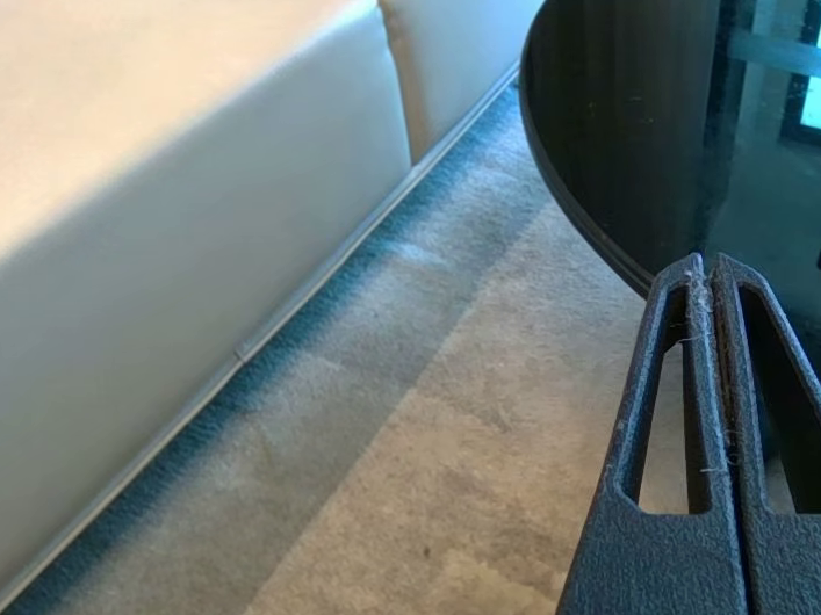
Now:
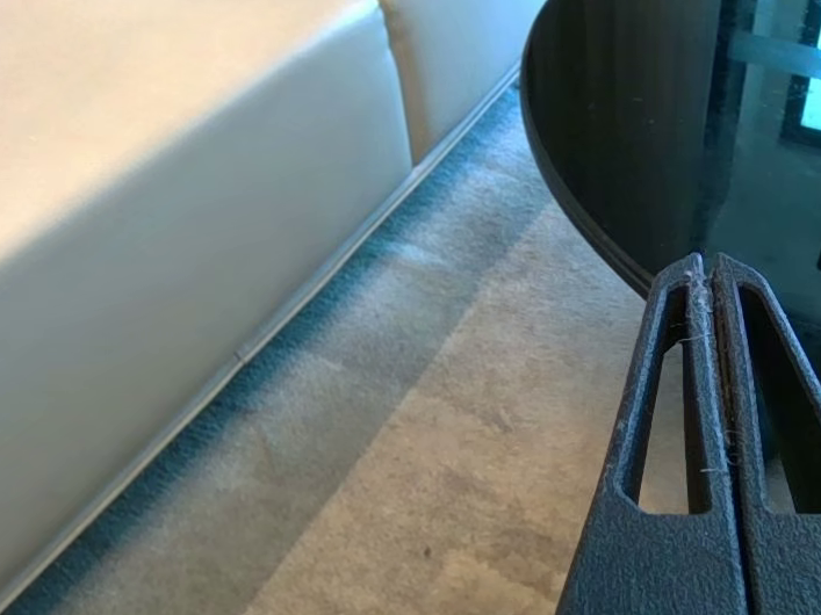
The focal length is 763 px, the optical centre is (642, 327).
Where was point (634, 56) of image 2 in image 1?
[633, 55]
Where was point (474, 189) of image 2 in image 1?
[473, 188]
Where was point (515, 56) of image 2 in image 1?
[514, 55]
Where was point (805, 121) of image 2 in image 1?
[805, 119]
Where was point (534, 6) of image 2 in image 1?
[533, 5]
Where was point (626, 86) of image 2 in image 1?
[625, 85]
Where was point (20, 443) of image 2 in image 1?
[18, 443]
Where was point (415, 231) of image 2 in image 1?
[414, 230]
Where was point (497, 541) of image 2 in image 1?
[496, 541]
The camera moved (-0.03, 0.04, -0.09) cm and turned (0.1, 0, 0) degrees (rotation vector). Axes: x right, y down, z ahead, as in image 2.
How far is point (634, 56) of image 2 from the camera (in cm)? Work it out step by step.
Same point in image 1: (633, 55)
Lens distortion: small
Corrected for the turn = (633, 55) rotated by (-0.1, 0, 0) degrees = (633, 56)
Shift in x = 633 − 634 = -1 px, too small to triangulate
Estimated depth ≈ 73.2 cm
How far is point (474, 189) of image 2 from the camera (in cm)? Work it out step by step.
Same point in image 1: (473, 188)
Lens distortion: small
Corrected for the turn = (473, 188) rotated by (-0.1, 0, 0) degrees = (473, 189)
Shift in x = 473 − 474 = -1 px, too small to triangulate
Estimated depth ≈ 129.6 cm
